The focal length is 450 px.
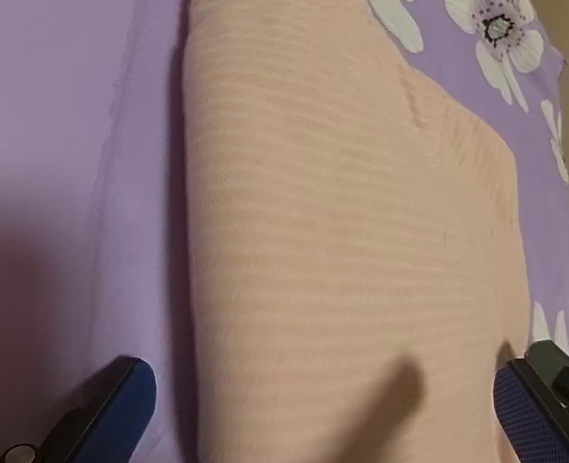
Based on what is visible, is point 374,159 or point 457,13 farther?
point 457,13

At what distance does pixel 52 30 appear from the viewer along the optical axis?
11.8cm

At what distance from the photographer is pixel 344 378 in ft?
0.382

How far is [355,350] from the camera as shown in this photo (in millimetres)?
121

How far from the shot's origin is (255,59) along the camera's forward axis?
0.432ft

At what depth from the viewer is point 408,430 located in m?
0.130

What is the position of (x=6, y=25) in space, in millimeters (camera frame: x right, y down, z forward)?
(-86, -62, 107)

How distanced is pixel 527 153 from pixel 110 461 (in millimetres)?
508

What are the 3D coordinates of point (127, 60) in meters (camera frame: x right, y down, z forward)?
(-0.053, -0.057, 0.136)

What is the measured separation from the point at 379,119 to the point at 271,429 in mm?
114

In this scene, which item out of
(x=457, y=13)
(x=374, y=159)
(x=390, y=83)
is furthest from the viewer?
(x=457, y=13)

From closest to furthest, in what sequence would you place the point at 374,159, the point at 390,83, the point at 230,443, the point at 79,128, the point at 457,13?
the point at 230,443 → the point at 79,128 → the point at 374,159 → the point at 390,83 → the point at 457,13

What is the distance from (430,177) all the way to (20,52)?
160mm

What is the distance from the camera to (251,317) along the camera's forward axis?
0.105m

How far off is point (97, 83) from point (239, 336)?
88 millimetres

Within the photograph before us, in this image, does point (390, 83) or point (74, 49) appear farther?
point (390, 83)

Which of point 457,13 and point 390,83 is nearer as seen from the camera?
point 390,83

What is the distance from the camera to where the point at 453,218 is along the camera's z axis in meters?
0.179

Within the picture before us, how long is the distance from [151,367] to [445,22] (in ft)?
1.385

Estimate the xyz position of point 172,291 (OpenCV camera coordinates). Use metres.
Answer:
(-0.032, 0.017, 0.124)

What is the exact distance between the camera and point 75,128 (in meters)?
0.117

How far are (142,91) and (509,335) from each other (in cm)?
19.6

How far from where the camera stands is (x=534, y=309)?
0.324 meters
